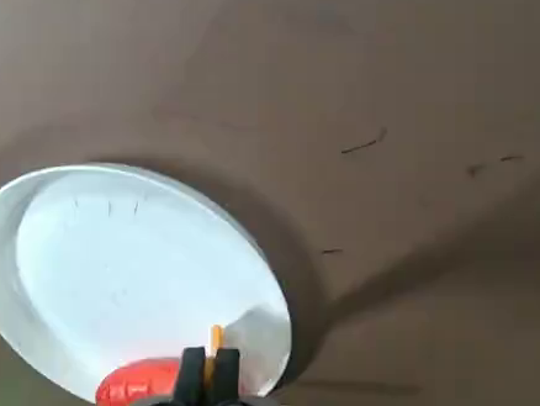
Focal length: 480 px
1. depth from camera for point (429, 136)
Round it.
20 centimeters
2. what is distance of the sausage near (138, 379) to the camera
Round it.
28 centimeters
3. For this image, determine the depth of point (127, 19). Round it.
19 centimeters
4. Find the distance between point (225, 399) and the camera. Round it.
12 centimeters
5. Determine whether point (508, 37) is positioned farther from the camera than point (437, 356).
no
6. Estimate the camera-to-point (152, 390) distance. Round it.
27 centimeters
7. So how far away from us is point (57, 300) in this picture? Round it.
28 centimeters
